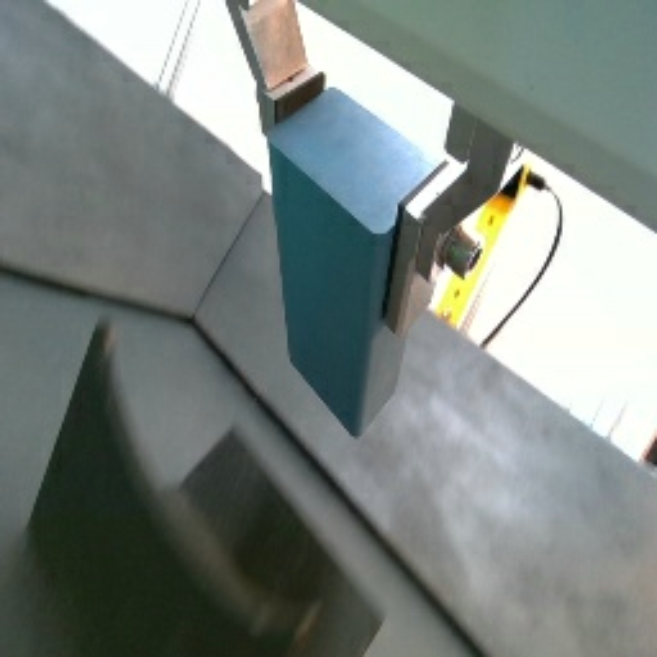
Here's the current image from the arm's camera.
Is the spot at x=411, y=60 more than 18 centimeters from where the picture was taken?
No.
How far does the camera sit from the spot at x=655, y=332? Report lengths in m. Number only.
0.431
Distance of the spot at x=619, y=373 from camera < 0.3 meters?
No.
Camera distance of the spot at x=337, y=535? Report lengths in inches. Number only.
11.9
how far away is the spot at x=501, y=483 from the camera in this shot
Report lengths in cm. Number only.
33.9
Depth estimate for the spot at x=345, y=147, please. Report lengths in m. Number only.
0.126
